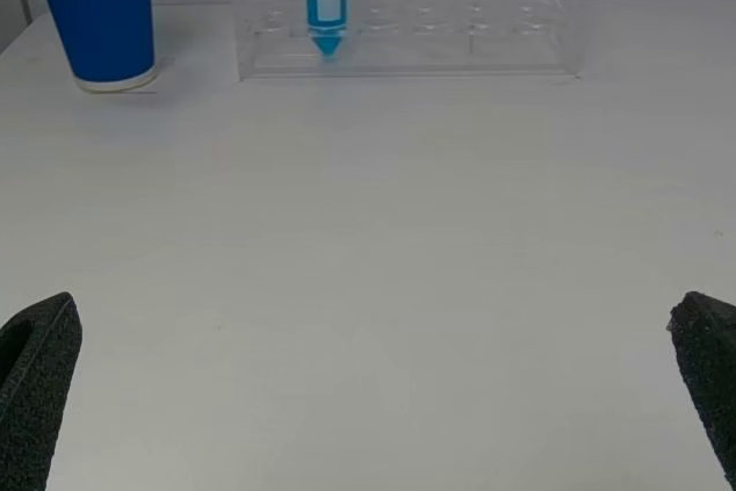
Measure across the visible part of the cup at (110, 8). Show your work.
Physical span ≈ 6.7 cm
Edges: (51, 14), (151, 4)
Span in the image = √((151 - 51)² + (14 - 4)²) = 100 px
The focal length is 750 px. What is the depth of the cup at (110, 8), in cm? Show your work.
Distance from the camera = focal length × physical span / span in the image = 750 × 6.7 / 100 = 50.2 cm
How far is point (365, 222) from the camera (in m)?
0.390
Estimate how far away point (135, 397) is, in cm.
29.9
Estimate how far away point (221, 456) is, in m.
0.274
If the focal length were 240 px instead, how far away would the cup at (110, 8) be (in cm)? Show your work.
Distance from the camera = focal length × physical span / span in the image = 240 × 6.7 / 100 = 16.1 cm
